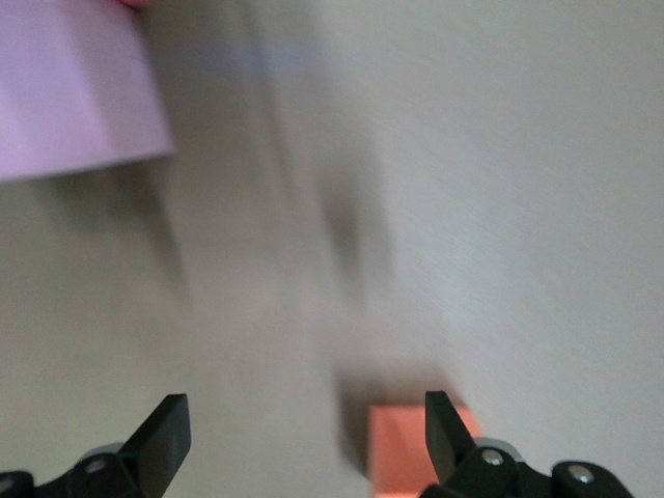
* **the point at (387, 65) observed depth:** 18.3 cm
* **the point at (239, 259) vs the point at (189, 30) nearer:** the point at (189, 30)
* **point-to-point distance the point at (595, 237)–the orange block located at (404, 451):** 14.9 cm
